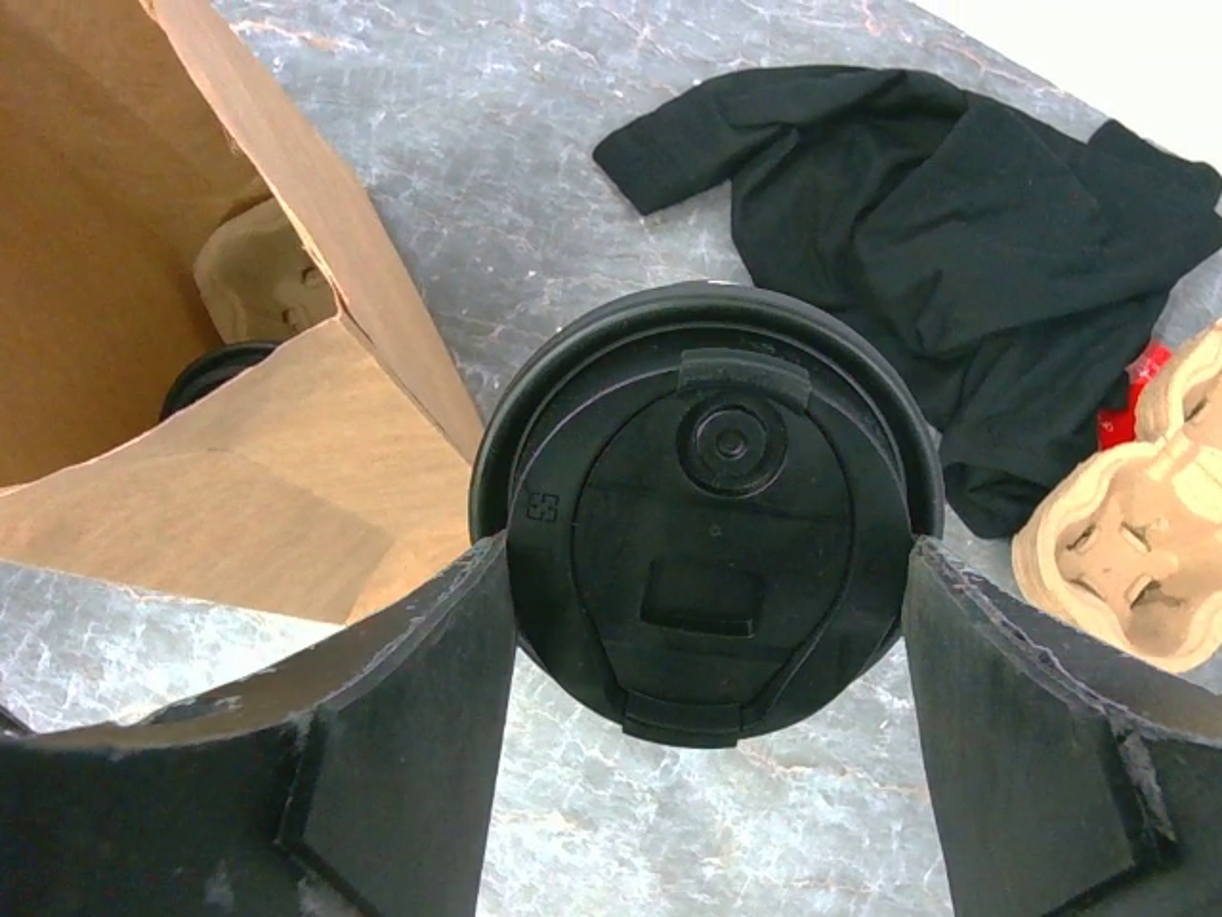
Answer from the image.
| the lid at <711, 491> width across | 8.1 cm |
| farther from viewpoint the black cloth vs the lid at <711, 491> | the black cloth |
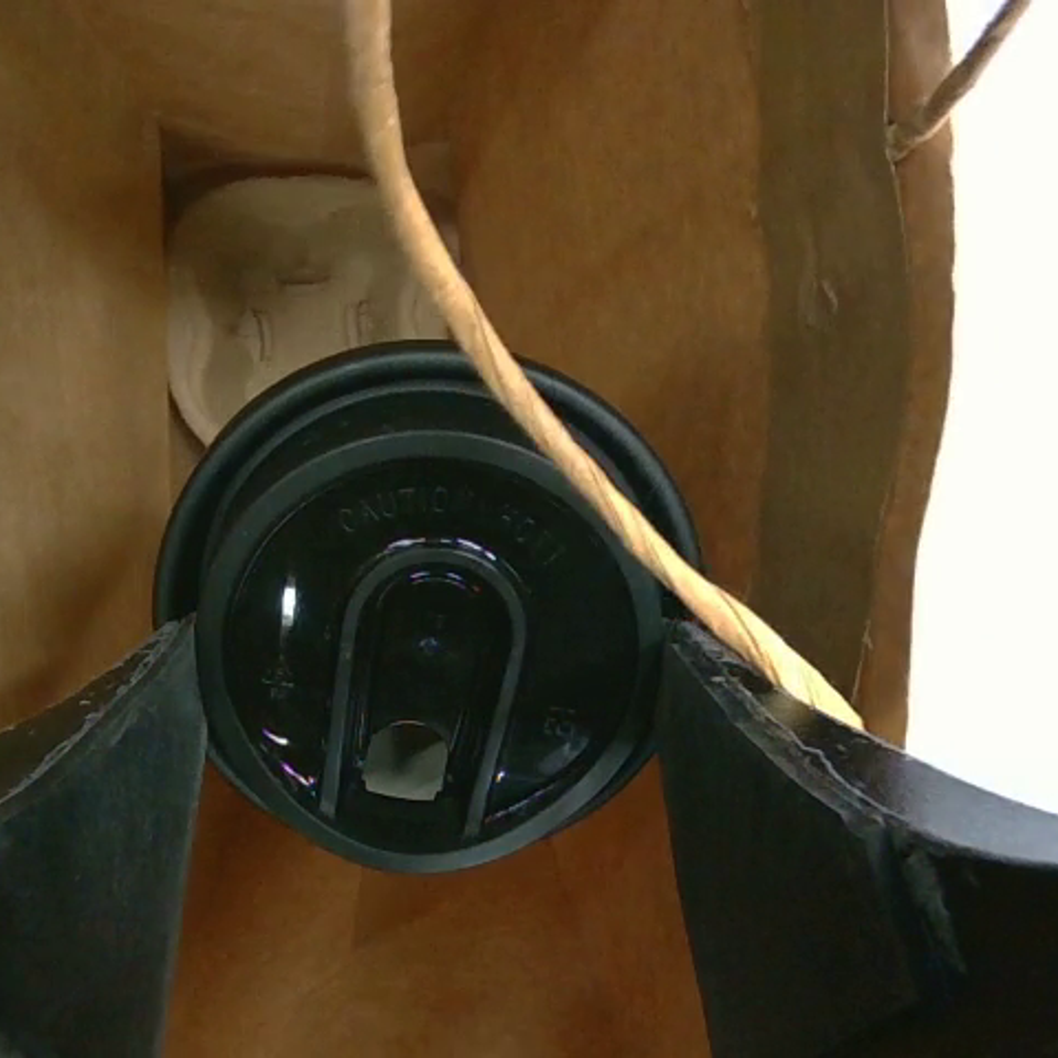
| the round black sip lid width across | 6.9 cm |
